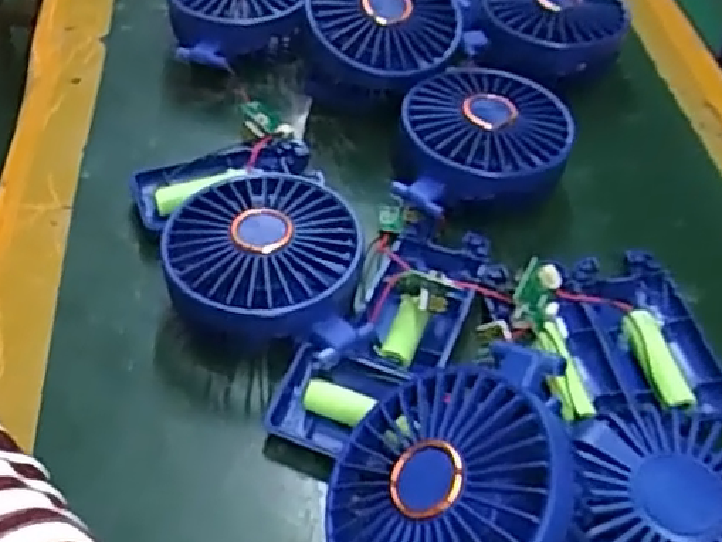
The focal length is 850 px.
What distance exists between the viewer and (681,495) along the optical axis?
0.957ft

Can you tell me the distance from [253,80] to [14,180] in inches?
5.98

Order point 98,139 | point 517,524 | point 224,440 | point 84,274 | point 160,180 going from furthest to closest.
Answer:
point 98,139 → point 160,180 → point 84,274 → point 224,440 → point 517,524

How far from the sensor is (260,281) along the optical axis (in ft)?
1.204

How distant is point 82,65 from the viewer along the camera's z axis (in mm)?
517

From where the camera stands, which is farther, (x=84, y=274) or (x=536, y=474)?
(x=84, y=274)

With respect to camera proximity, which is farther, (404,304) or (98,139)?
(98,139)

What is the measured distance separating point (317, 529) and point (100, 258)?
0.568 ft

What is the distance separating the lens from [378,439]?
12.11 inches

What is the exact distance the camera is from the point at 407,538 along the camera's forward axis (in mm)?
271

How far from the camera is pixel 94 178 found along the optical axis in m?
0.450

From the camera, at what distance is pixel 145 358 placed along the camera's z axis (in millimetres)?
376

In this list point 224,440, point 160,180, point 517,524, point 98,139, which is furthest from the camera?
point 98,139

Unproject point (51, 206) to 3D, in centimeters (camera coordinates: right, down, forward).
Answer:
(-15.9, -3.3, 43.0)

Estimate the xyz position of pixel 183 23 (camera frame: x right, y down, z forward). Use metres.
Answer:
(-0.105, -0.147, 0.500)

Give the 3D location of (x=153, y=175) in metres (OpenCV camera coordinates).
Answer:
(-0.107, -0.049, 0.434)

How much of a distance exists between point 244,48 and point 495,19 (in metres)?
0.151

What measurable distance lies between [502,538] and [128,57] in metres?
0.405

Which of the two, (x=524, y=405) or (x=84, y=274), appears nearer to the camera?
(x=524, y=405)

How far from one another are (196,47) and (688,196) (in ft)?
0.942

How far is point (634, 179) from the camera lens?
1.586ft

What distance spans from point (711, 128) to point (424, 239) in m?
0.206

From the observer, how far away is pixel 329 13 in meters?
0.472
